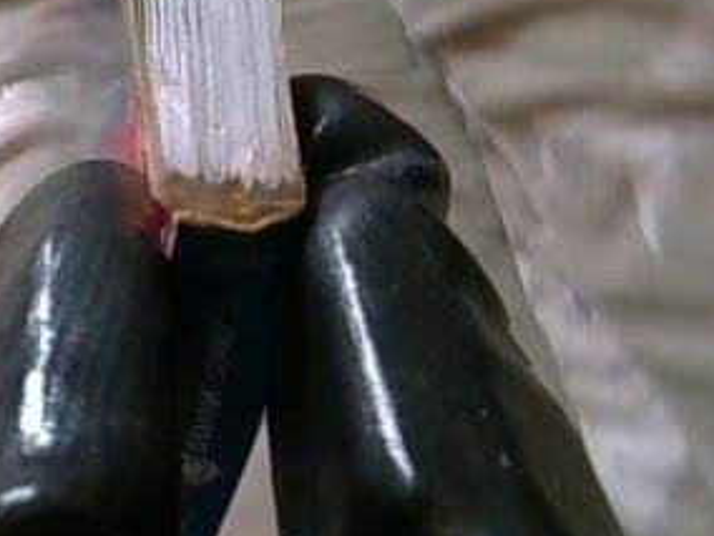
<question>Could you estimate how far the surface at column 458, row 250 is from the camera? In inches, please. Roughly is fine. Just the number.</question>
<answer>3</answer>
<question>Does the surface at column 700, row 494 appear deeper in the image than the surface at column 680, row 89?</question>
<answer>No</answer>
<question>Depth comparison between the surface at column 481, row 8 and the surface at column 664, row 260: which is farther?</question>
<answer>surface at column 481, row 8</answer>
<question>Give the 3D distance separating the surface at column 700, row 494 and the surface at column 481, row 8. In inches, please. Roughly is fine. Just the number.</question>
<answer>10</answer>
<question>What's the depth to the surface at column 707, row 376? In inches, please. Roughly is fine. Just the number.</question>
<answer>14</answer>
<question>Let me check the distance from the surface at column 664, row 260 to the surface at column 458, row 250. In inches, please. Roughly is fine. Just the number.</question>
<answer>13</answer>
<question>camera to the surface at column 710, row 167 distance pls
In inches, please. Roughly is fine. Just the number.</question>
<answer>16</answer>
